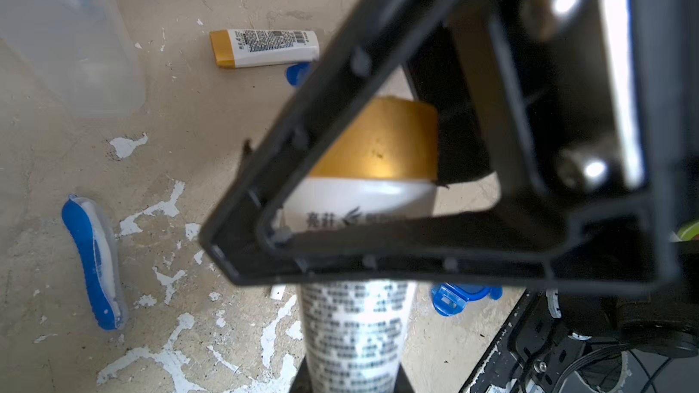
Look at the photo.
Input: How big is the toothpaste at column 243, row 48 along its longest side? (in centimeters) Tell me briefly.
Output: Probably 11.7 cm.
Input: Find the depth of the toothpaste at column 243, row 48. (in centimeters) Answer in a sentence.
Output: It's 31.4 cm away.
